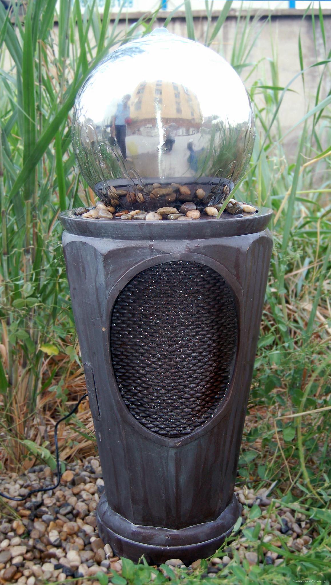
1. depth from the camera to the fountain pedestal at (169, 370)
124 cm
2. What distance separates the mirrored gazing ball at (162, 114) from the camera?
116 cm
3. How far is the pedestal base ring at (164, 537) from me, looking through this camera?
132 cm
